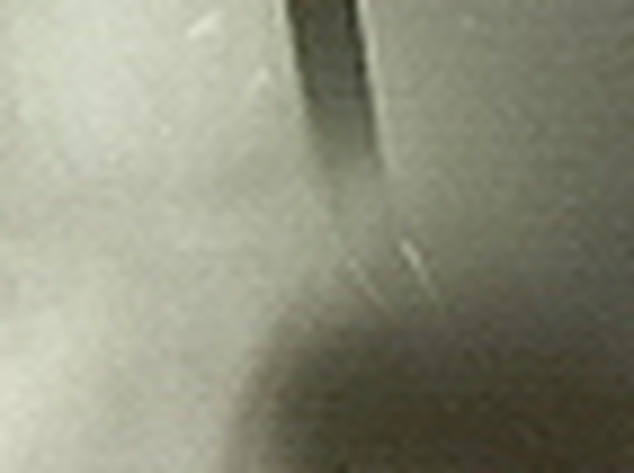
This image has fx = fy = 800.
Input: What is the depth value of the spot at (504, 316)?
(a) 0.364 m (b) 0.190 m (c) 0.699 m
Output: (b) 0.190 m
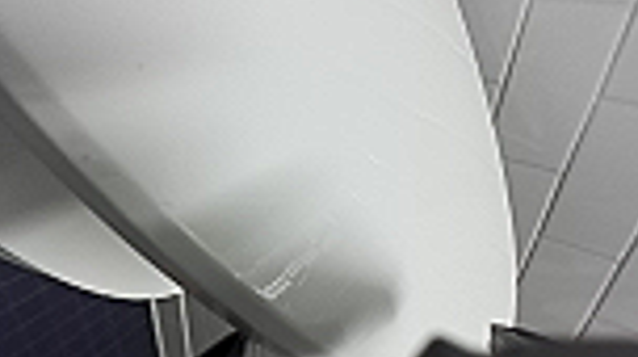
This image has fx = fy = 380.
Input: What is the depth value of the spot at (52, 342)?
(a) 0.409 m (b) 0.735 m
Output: (b) 0.735 m
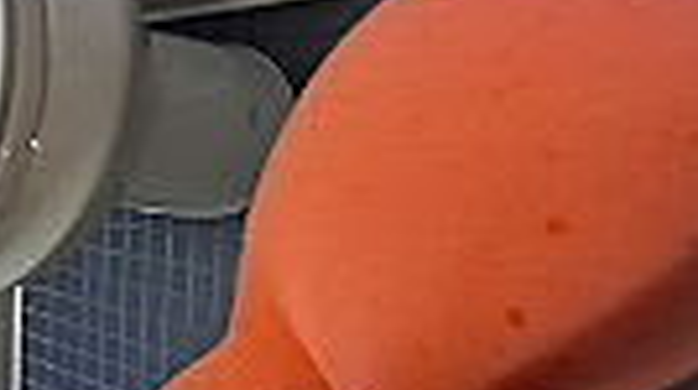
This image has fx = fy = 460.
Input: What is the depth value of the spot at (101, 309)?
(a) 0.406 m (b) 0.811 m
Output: (b) 0.811 m
